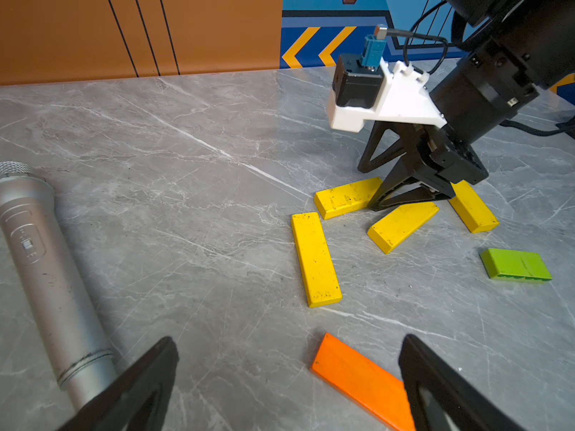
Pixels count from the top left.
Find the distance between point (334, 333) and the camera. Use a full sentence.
From the lens, point (334, 333) is about 8.4 in away.

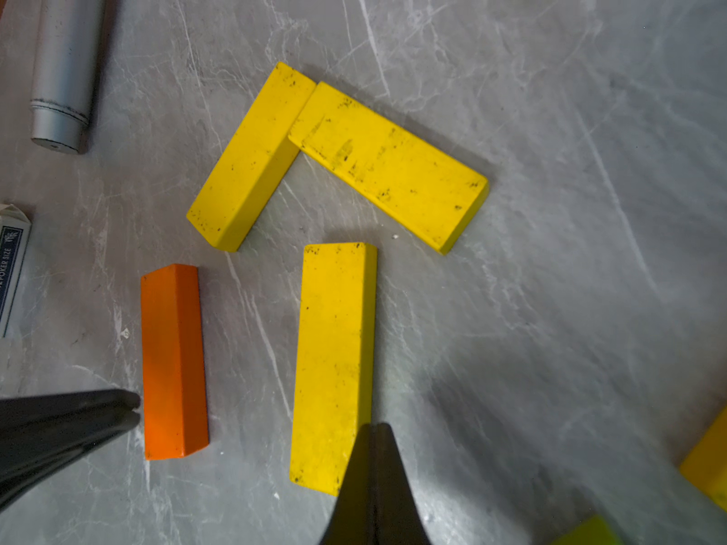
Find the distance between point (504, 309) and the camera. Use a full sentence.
From the lens, point (504, 309) is about 4.4 in away.

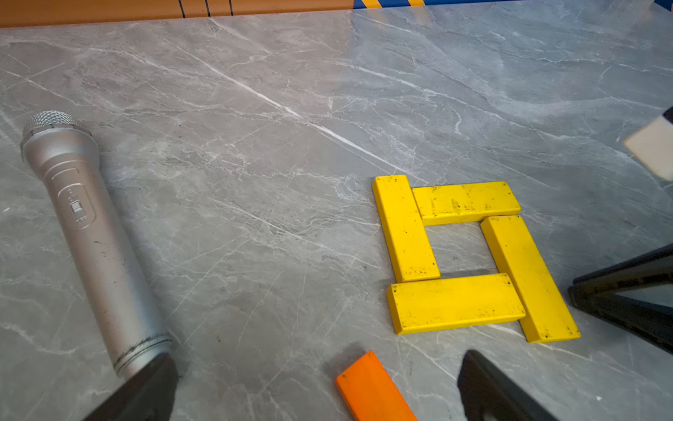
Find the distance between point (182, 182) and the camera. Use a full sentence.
From the lens, point (182, 182) is about 10.1 in away.

